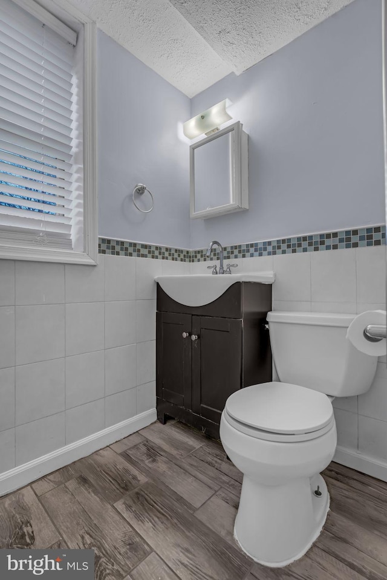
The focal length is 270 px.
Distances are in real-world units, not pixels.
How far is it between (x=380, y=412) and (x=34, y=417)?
5.33ft

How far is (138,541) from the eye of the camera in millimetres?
947

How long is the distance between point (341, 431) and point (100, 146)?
2.02 meters

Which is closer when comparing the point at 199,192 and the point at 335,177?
the point at 335,177

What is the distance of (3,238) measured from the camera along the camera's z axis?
125 centimetres

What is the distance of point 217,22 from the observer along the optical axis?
57.7 inches

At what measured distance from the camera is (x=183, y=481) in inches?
48.8

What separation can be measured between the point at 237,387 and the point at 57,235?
3.95 ft

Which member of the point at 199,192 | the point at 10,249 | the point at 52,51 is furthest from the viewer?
the point at 199,192

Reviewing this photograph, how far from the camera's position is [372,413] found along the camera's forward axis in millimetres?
1307

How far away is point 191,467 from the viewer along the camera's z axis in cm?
134

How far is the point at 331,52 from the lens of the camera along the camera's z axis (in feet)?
4.69

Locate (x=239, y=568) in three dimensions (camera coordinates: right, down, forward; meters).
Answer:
(0.14, 0.87, 0.86)

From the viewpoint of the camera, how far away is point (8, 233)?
1.26m

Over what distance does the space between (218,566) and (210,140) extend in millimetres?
2187

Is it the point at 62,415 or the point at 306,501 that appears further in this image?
the point at 62,415

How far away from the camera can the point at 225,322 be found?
1.41m

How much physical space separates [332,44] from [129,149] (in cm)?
123

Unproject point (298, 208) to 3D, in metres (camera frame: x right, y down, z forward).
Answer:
(0.60, -0.46, 1.56)

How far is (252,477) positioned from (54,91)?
1.95 metres

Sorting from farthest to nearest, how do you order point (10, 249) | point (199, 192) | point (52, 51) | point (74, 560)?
point (199, 192) → point (52, 51) → point (10, 249) → point (74, 560)

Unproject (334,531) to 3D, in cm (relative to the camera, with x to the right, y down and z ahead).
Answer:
(51, 87, 99)

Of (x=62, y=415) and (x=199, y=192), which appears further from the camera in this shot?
(x=199, y=192)
